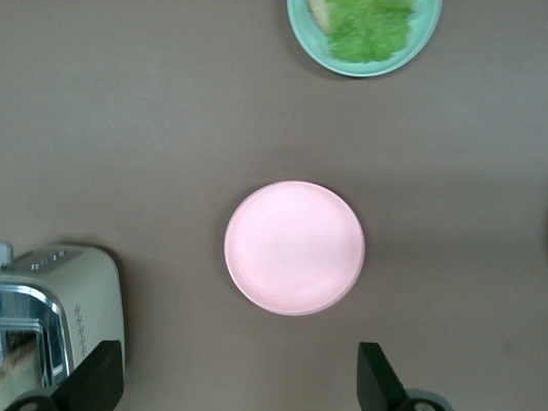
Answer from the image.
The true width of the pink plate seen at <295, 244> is 20.1 centimeters.
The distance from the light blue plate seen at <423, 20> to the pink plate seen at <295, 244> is 34.9 centimeters.
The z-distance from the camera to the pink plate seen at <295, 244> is 59.1 centimeters.
